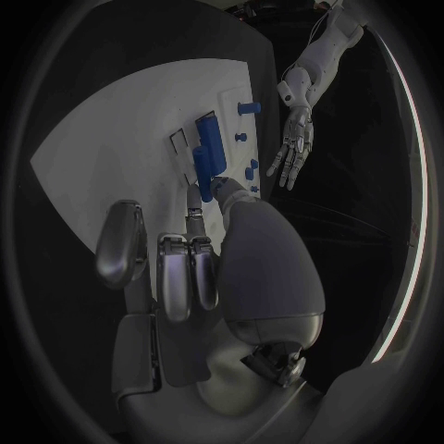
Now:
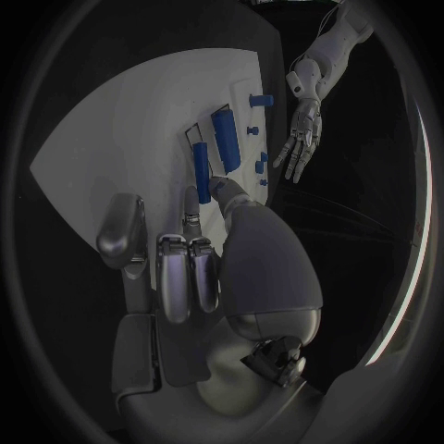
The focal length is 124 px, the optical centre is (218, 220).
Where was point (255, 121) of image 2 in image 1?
[244, 128]
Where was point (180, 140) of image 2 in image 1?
[166, 144]
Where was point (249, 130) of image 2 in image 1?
[237, 137]
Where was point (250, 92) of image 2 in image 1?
[238, 100]
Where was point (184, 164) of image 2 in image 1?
[170, 167]
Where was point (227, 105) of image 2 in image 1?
[212, 112]
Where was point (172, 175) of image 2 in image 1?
[158, 177]
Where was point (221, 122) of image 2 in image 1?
[206, 128]
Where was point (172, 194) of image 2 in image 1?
[158, 196]
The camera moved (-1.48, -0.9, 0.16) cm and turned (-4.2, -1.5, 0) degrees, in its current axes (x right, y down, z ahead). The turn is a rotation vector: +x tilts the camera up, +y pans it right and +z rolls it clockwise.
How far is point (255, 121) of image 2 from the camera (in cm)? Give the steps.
Match in image 1: (244, 128)
Lens distortion: too large to triangulate
Estimated depth ≈ 22.6 cm
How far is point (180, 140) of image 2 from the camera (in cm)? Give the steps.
Match in image 1: (166, 144)
Lens distortion: too large to triangulate
Estimated depth ≈ 11.7 cm
